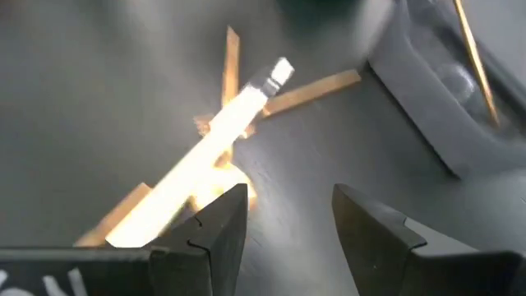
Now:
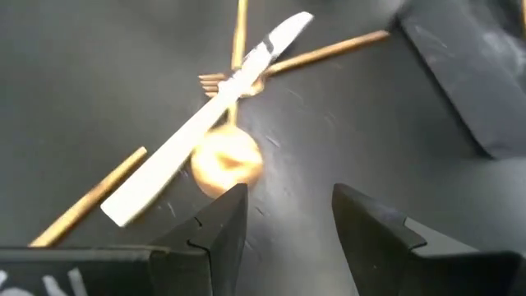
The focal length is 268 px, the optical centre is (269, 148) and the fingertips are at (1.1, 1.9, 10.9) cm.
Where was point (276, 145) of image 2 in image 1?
[268, 179]
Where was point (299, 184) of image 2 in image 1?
[292, 214]
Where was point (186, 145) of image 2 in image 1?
[187, 182]
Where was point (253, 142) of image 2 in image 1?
[246, 177]
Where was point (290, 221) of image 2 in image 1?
[284, 248]
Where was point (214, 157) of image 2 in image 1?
[213, 191]
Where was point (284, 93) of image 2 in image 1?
[275, 133]
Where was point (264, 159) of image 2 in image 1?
[257, 192]
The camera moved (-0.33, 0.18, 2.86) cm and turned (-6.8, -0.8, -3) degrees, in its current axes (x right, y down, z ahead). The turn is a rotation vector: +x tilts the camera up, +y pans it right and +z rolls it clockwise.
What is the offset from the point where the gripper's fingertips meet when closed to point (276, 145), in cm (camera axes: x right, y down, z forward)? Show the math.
Same point in image 1: (268, 179)
Lens distortion: small
Corrected for the turn = (268, 179) rotated by (6.8, 0.8, 3) degrees = (271, 147)
Shift in x = 271 - 276 = -5 px, too small to triangulate
Depth ≈ 21.1 cm
Right of the camera = (x - centre x) * depth / focal length = (276 - 269) * 21.1 / 268 = 0.6 cm
Down from the camera = (y - centre y) * depth / focal length = (145 - 148) * 21.1 / 268 = -0.2 cm
From the fingertips = (right, down, depth) - fingertips = (0.6, -0.2, 21.1) - (1.1, 1.9, 10.9) = (-0.5, -2.1, 10.2) cm
Between the fingers? no
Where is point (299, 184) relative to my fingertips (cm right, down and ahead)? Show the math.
Same point in image 1: (292, 214)
Lens distortion: small
Corrected for the turn = (292, 214) rotated by (6.8, 0.8, 3) degrees = (293, 182)
Shift in x = 293 - 299 = -6 px, too small to triangulate
Depth ≈ 20.6 cm
Right of the camera = (x - centre x) * depth / focal length = (299 - 269) * 20.6 / 268 = 2.3 cm
Down from the camera = (y - centre y) * depth / focal length = (184 - 148) * 20.6 / 268 = 2.8 cm
From the fingertips = (right, down, depth) - fingertips = (2.3, 2.8, 20.6) - (1.1, 1.9, 10.9) = (1.2, 0.9, 9.7) cm
Between the fingers? no
